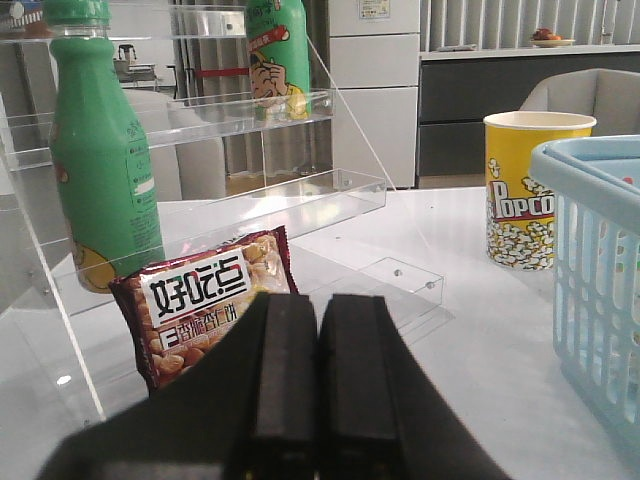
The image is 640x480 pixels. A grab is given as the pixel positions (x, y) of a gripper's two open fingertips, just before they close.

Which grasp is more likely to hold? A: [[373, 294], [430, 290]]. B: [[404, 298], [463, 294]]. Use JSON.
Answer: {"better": "B", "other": "slips"}

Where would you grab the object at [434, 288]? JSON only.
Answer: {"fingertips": [[404, 293], [461, 297]]}

